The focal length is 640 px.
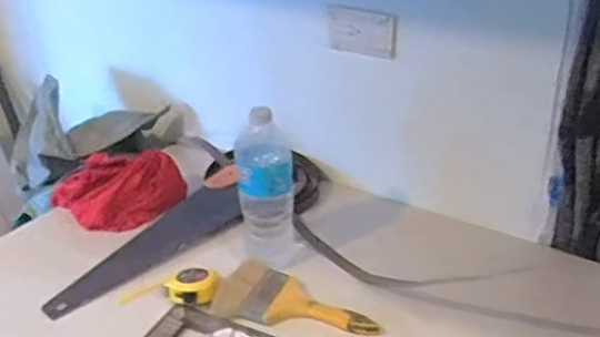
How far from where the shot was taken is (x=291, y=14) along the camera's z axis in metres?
1.161

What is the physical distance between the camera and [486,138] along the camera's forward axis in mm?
1150

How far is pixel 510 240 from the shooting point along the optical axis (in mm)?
1022

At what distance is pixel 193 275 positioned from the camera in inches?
35.98

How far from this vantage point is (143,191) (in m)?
1.092

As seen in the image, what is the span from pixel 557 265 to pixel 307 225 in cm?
40.2

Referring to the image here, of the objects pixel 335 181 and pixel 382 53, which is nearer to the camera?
pixel 382 53

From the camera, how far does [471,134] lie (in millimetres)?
1160

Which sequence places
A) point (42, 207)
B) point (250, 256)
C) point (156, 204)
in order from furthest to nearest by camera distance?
point (42, 207)
point (156, 204)
point (250, 256)

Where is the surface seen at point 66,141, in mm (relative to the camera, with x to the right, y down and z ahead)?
(-449, -52, 1231)

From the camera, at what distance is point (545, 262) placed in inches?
39.75

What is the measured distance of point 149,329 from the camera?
0.856 meters

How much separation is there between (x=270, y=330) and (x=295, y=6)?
574 millimetres

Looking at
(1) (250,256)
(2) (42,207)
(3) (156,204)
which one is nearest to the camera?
(1) (250,256)

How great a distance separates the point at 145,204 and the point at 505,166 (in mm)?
652

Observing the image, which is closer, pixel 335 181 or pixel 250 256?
pixel 250 256

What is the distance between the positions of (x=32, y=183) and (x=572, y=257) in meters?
1.013

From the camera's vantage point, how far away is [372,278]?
957mm

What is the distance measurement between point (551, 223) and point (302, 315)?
1.403 ft

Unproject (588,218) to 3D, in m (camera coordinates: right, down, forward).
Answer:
(0.441, 0.077, 0.980)

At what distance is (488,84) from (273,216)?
41.3cm

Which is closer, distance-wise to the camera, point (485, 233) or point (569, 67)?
point (569, 67)

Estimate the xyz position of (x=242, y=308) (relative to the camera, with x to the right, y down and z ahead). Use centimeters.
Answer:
(-7.8, 19.2, 87.5)
